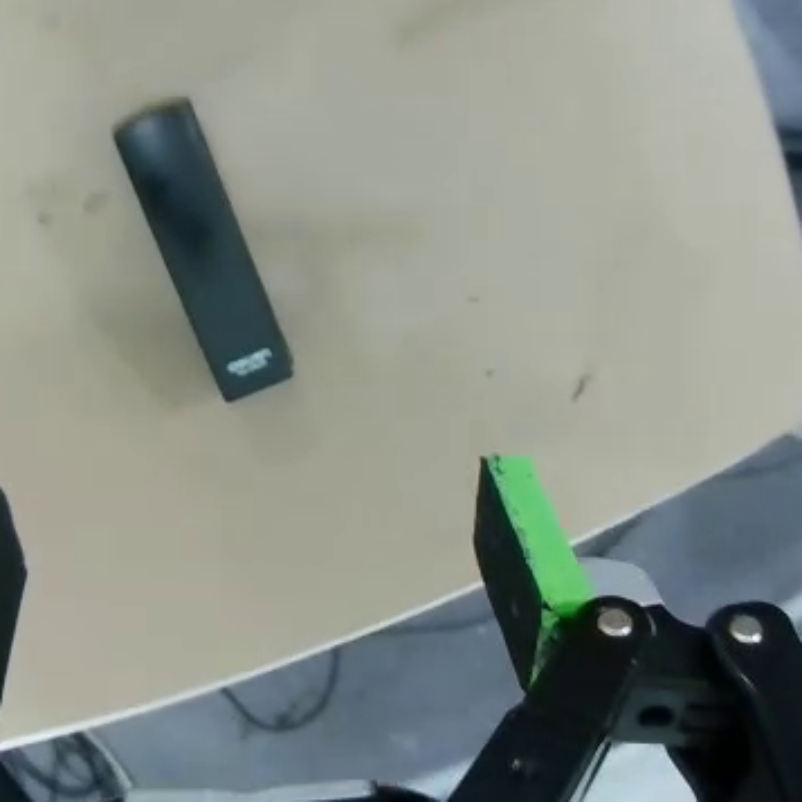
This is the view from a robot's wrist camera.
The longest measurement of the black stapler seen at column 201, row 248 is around 4.3 inches.
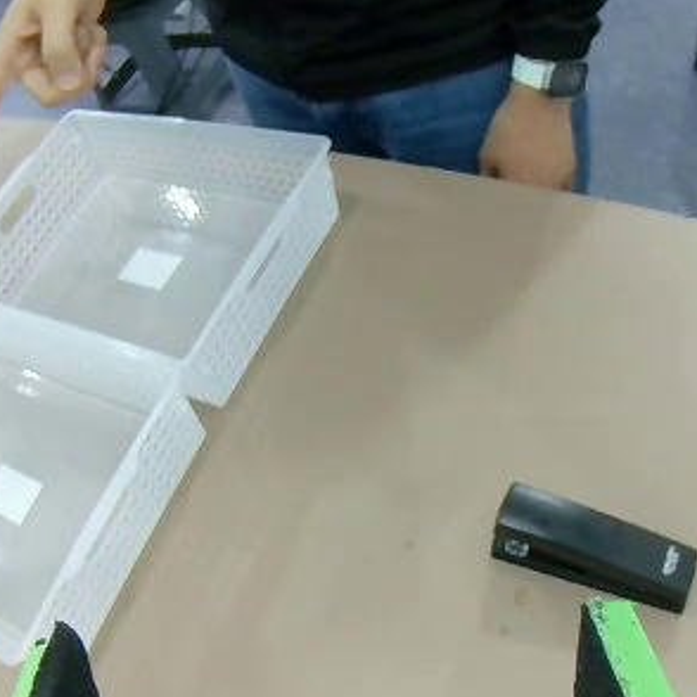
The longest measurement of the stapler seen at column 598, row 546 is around 4.4 inches.
